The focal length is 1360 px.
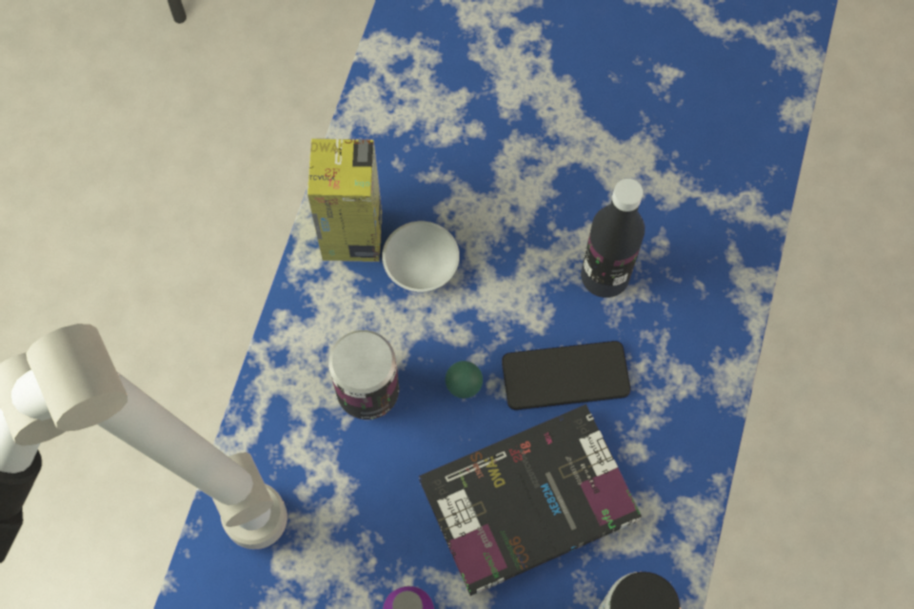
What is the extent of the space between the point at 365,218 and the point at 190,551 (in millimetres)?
423

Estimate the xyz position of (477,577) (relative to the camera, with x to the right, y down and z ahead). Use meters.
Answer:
(0.023, 0.300, 1.495)

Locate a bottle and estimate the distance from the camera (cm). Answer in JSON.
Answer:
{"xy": [614, 242], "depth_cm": 149.6}

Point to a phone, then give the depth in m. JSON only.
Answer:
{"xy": [566, 375], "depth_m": 1.592}

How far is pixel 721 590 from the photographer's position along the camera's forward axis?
2406mm

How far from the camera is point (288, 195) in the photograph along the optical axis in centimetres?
268.4

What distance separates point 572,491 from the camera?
1.530 m

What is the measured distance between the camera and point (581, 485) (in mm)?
1532

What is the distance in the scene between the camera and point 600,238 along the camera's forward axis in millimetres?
1505

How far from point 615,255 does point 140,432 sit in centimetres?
63.5

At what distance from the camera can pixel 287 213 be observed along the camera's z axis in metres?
2.669

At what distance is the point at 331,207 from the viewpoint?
4.957 feet

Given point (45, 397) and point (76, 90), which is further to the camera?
point (76, 90)

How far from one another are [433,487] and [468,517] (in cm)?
5.2

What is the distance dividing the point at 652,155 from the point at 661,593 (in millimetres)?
584

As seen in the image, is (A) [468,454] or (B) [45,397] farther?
(A) [468,454]

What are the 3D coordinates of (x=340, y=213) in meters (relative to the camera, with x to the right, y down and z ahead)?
(-0.131, -0.102, 1.524)

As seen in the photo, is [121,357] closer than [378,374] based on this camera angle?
No

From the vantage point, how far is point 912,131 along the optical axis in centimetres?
274.0
